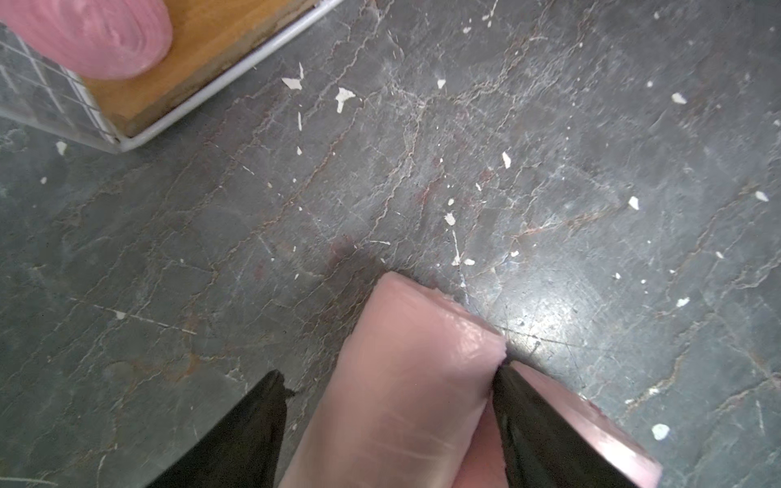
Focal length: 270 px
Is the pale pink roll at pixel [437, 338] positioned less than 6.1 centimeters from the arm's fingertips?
yep
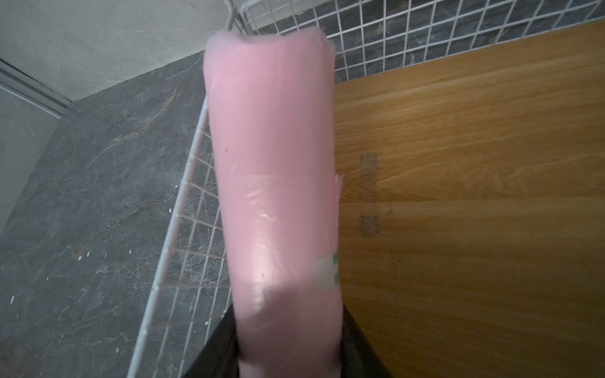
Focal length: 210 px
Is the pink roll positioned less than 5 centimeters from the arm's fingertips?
nope
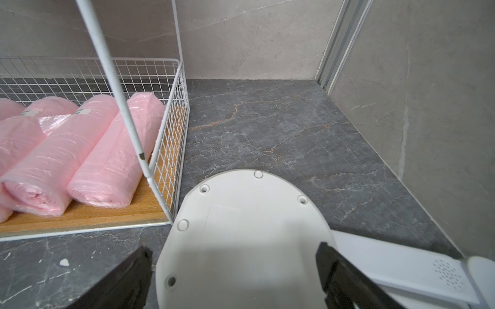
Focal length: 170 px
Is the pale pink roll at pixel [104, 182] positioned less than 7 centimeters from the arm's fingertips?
nope
